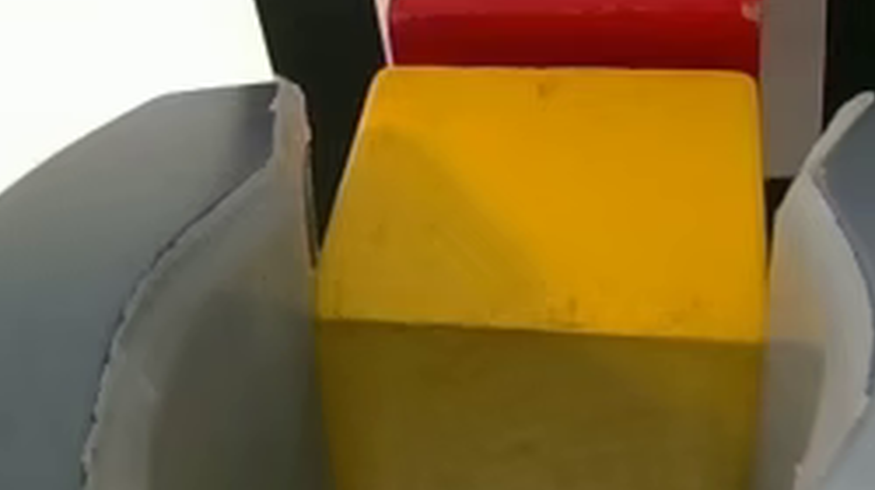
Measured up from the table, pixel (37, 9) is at 0.0 inches.
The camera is 6.5 inches above the table.
